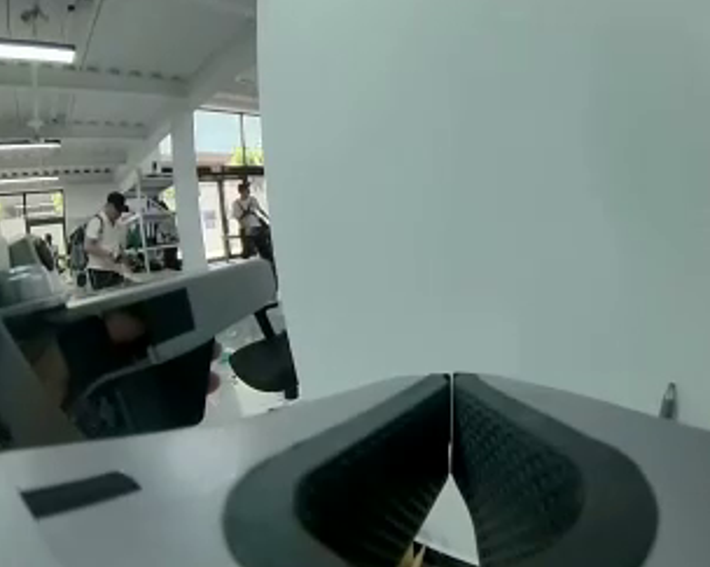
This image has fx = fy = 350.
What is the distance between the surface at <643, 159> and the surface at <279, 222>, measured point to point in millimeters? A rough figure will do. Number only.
976
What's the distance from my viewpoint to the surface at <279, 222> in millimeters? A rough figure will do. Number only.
1104
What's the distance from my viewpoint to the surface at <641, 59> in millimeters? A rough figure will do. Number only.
343
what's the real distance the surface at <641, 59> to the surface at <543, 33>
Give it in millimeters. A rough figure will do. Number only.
180
